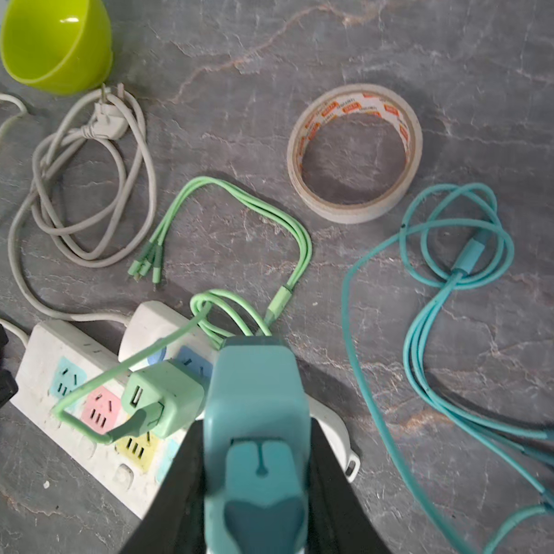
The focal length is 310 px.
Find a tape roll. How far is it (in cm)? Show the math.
Location: (352, 99)
Opposite edges: (296, 123), (411, 181)
Size in pixels = sqrt((411 - 296)^2 + (181 - 123)^2) = 129 px
True size ≈ 9.1 cm
Depth = focal length * true size / size in pixels = 310 * 9.1 / 129 = 21.9 cm
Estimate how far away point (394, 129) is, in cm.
23.3
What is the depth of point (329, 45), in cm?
25.5
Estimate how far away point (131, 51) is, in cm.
32.3
